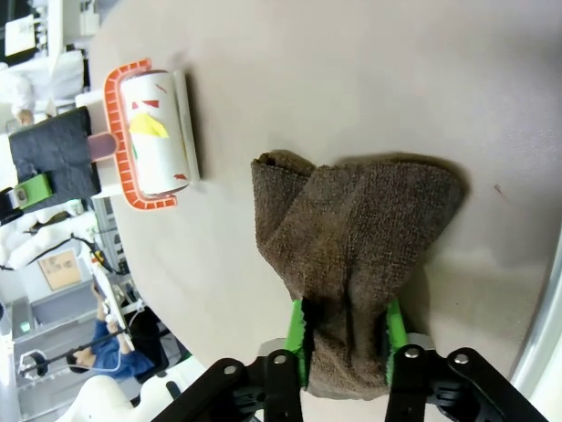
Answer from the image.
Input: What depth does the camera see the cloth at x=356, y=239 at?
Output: 0.149 m
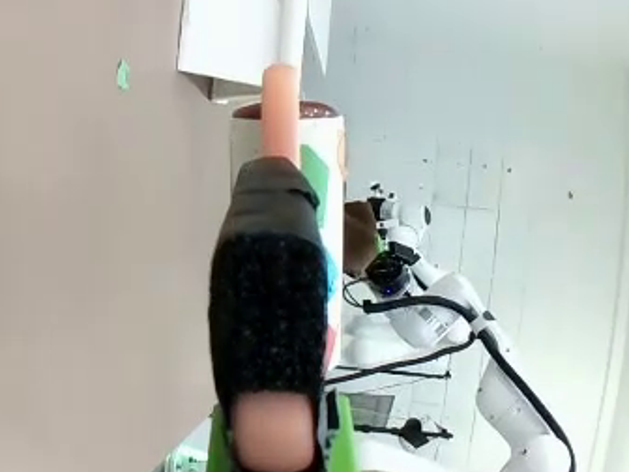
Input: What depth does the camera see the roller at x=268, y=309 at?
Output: 0.100 m
